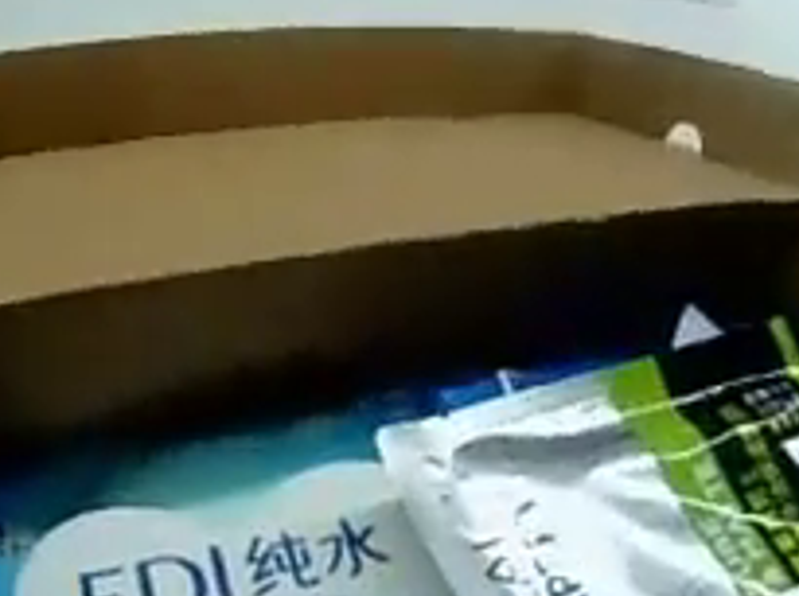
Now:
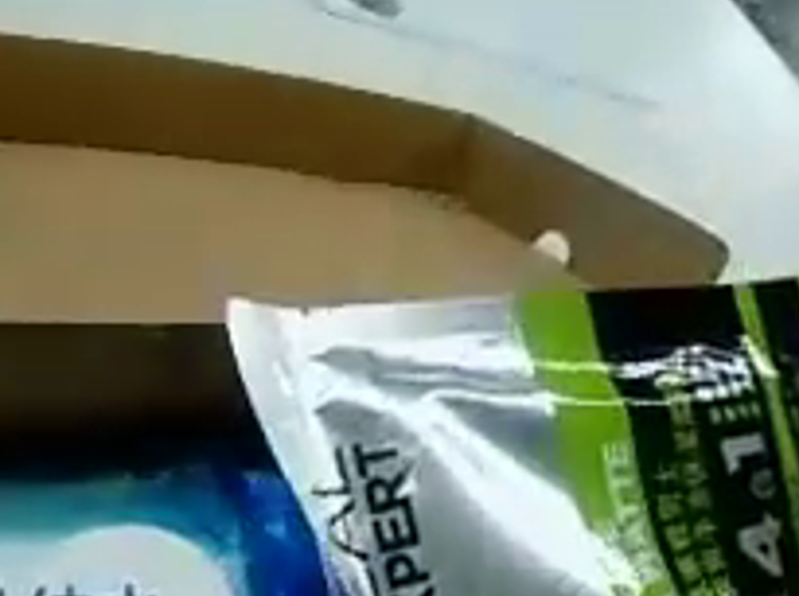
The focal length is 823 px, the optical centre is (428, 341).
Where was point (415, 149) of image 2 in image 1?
[527, 76]
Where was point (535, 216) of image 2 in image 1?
[663, 113]
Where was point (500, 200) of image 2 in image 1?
[624, 107]
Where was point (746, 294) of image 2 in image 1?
moved
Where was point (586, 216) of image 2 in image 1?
[714, 104]
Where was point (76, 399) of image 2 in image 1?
[261, 343]
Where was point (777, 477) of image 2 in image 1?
moved
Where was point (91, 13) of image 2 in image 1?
[180, 17]
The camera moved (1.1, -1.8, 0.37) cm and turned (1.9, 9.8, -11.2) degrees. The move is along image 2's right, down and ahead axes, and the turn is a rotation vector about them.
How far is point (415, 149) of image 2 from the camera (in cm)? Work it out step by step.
Match in image 1: (527, 76)
Lens distortion: too large to triangulate
Depth by eye ≈ 36.4 cm
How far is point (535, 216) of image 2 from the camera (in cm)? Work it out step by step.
Match in image 1: (663, 113)
Lens distortion: too large to triangulate
Depth by eye ≈ 33.7 cm
